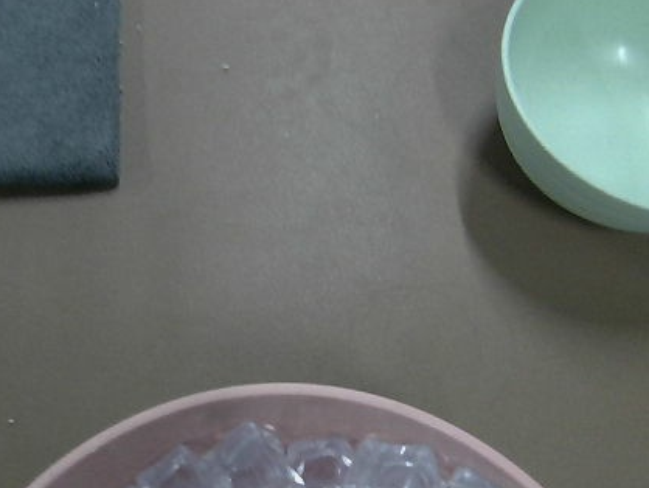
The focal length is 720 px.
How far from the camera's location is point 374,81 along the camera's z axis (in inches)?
14.61

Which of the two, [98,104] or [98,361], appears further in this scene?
[98,104]

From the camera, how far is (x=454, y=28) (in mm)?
389

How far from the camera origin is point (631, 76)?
1.217 feet

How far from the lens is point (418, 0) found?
39.5 cm

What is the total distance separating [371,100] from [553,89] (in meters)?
0.09

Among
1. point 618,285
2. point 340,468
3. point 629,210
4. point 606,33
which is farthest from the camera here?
point 606,33

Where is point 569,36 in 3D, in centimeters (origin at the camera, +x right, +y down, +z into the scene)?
(11.5, -9.8, 35.9)

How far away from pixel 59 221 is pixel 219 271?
0.08m

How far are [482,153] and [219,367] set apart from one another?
0.16 metres

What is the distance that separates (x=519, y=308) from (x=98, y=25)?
24.3 centimetres

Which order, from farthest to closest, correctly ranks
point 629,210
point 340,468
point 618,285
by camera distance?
point 618,285 > point 629,210 > point 340,468

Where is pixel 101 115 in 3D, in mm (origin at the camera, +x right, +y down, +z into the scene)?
(-105, -61, 335)

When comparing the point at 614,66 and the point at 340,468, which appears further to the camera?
the point at 614,66

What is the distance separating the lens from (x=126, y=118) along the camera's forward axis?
13.74 inches

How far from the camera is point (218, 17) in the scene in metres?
0.38

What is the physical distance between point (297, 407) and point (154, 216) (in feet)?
0.50

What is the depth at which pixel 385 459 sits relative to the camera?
218 mm

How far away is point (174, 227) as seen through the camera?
327 mm

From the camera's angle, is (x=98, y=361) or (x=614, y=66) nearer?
(x=98, y=361)

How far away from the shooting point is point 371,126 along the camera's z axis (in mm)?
360

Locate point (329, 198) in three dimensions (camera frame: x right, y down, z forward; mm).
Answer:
(2, -21, 341)

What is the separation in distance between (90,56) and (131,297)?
0.409ft
